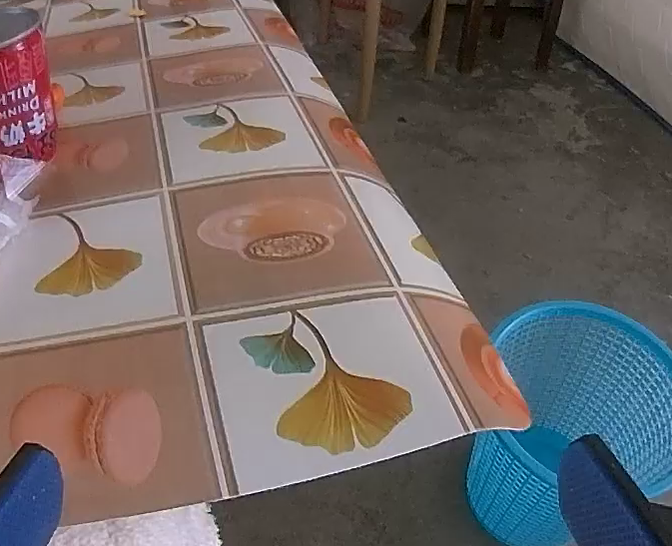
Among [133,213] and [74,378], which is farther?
[133,213]

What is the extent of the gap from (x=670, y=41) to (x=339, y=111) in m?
1.416

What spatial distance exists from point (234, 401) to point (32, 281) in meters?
0.120

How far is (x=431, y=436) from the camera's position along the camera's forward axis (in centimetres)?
22.7

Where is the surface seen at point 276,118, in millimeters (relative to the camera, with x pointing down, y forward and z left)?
(-101, 392, 39)

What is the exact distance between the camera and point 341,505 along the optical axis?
69.6cm

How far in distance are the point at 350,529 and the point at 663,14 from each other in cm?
151.9

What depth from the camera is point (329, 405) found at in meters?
0.233

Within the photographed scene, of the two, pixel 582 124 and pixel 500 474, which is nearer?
pixel 500 474

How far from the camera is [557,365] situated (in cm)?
69.2

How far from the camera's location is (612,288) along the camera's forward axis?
1003mm

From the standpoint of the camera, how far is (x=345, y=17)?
64.55 inches

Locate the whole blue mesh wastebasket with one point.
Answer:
(588, 409)

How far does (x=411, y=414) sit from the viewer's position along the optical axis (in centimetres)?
23.3

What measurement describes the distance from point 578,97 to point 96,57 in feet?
4.715

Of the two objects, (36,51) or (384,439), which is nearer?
(384,439)

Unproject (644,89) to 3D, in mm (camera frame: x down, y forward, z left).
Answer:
(-518, 1531, -877)

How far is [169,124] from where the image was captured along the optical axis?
0.382 m
